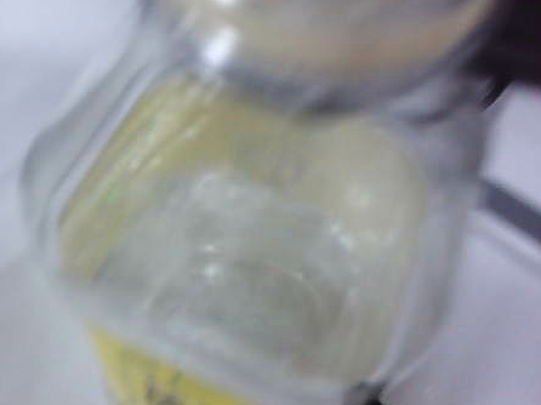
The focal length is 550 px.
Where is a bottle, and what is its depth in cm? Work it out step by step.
Location: (249, 200)
Endpoints: (41, 135), (472, 201)
Span in the image = √((472 - 41)² + (201 - 135)²) = 436 px
Physical span ≈ 17.8 cm
Depth = focal length · physical span / span in the image = 550 · 17.8 / 436 = 22.5 cm
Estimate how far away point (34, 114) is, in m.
0.242
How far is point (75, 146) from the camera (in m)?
0.234
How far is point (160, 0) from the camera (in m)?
0.283
